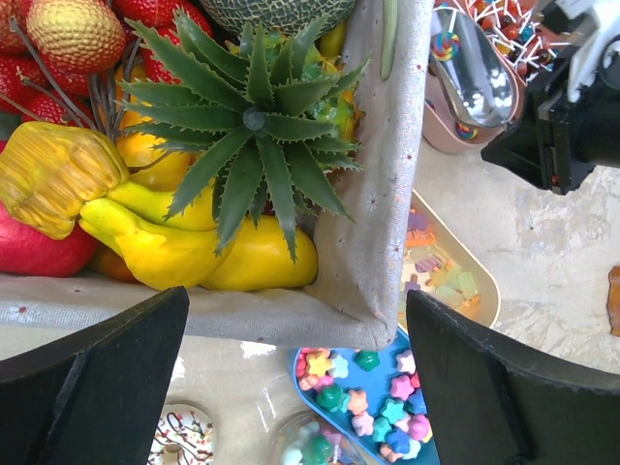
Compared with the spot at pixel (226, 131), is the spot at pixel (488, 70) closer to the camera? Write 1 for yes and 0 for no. 0
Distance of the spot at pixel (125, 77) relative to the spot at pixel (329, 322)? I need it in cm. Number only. 17.4
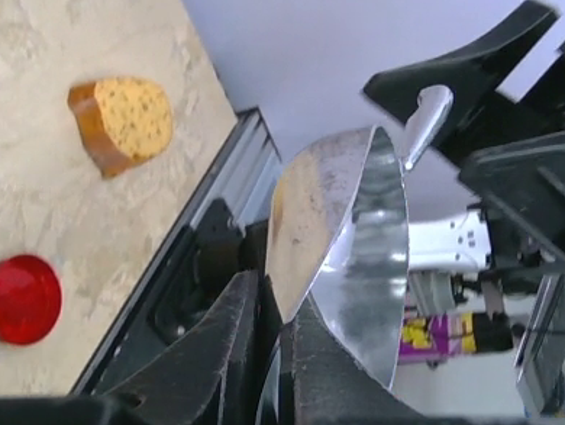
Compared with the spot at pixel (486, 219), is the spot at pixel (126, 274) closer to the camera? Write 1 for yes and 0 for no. 1
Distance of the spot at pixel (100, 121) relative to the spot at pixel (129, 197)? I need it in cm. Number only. 8.7
